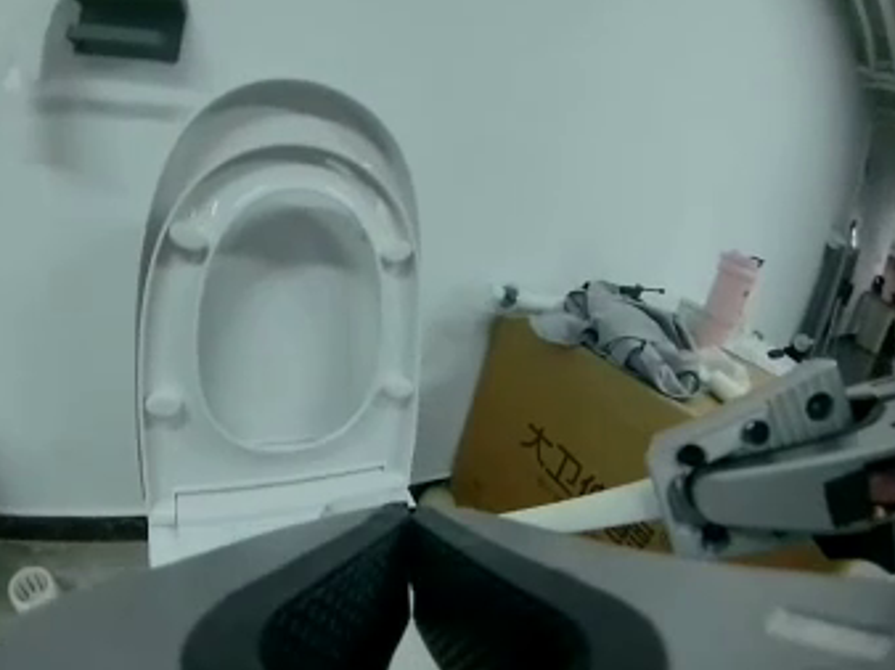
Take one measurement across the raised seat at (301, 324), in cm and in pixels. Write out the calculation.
True size ≈ 34.8 cm
Endpoints: (139, 321), (417, 327)
Size in pixels = sqrt((417 - 139)^2 + (327 - 321)^2) = 278 px
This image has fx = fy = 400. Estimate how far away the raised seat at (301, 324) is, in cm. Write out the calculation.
Distance from the camera = focal length * true size / size in pixels = 400 * 34.8 / 278 = 50.1 cm
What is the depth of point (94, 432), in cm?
69.1
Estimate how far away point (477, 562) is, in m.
0.074
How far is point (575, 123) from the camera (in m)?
0.831
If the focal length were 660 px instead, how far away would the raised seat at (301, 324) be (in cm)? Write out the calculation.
Distance from the camera = focal length * true size / size in pixels = 660 * 34.8 / 278 = 82.6 cm
